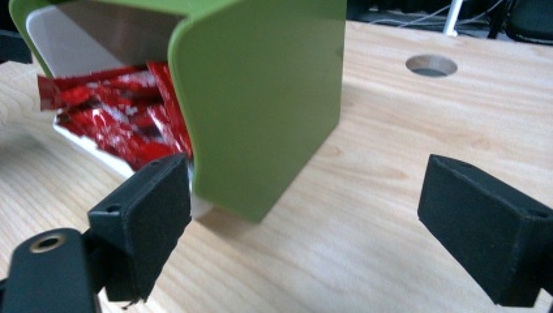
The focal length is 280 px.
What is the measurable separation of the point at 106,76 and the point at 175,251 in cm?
11.5

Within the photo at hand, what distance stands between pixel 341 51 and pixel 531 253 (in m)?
0.17

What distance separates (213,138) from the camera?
11.9 cm

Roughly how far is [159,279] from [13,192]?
0.17 m

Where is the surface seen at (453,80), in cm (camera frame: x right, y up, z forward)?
(17.5, 7.5, 27.9)

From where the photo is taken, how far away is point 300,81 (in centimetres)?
16.4

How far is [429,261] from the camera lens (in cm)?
15.6

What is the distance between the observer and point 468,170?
0.08 m

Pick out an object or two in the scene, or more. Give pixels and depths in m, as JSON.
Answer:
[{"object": "green box", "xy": [261, 98], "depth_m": 0.138}]

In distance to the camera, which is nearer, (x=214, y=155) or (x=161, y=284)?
(x=214, y=155)

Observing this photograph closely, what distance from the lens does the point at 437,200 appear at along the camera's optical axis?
85 mm

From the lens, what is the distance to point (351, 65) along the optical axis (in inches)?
12.58

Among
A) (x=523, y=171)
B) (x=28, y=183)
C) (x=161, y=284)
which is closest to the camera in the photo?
(x=161, y=284)

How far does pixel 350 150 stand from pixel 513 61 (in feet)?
0.71

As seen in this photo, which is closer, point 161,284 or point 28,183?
point 161,284

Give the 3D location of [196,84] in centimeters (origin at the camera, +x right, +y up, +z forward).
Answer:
(-2.9, 2.6, 10.1)

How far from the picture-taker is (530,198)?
0.212 feet

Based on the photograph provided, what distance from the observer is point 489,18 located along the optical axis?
1.60 m
